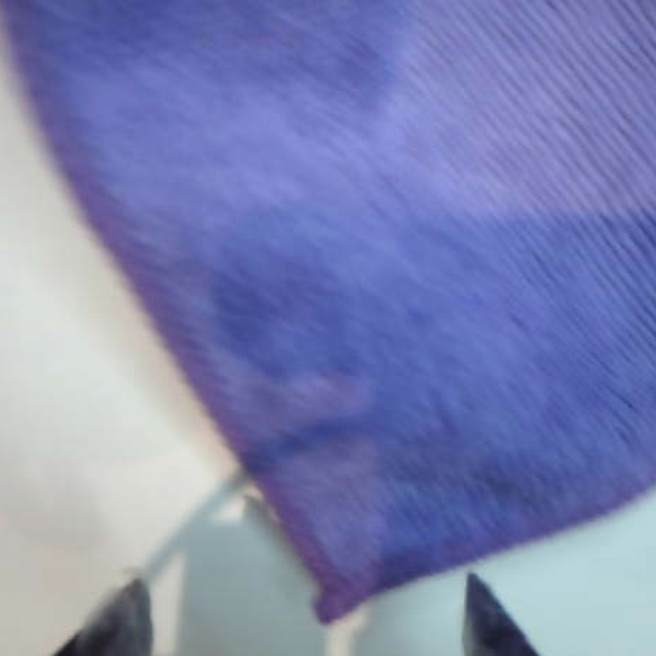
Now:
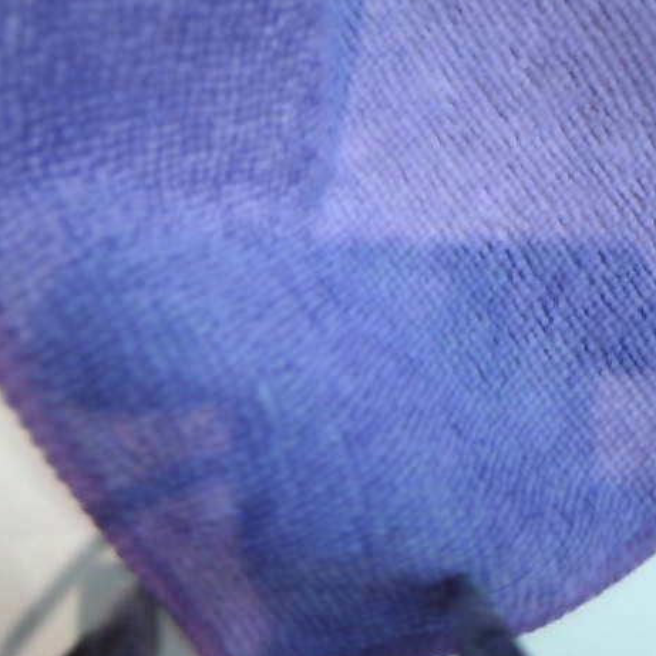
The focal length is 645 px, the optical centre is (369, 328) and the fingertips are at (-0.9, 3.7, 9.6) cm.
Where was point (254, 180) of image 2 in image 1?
[321, 78]
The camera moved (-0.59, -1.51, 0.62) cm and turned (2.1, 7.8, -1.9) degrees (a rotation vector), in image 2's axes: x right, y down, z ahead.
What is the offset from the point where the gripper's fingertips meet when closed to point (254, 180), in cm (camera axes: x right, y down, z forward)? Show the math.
Match in image 1: (321, 78)
Lens distortion: small
Without the rotation = (321, 78) rotated by (-2.1, -7.8, 1.9) degrees = (241, 98)
Disparity in y = 98 − 180 = -82 px
Pixels from centre = 98 − 328 = -230 px
Depth = (focal length × move down − pixels from centre × move ahead) / disparity = (645 × (-1.51) − (-230) × 0.62) / (-82) = (-973.95 − (-142.6)) / (-82) = -831.35 / (-82) = 10.1 cm
Right of the camera = (x − centre x) × depth / focal length = (254 − 369) × 10.1 / 645 = -1.8 cm
Down from the camera = (y − centre y) × depth / focal length = (180 − 328) × 10.1 / 645 = -2.3 cm
From the fingertips = (right, down, depth) − fingertips = (-1.8, -2.3, 10.1) − (-0.9, 3.7, 9.6) = (-0.9, -6.0, 0.5) cm
Between the fingers? no
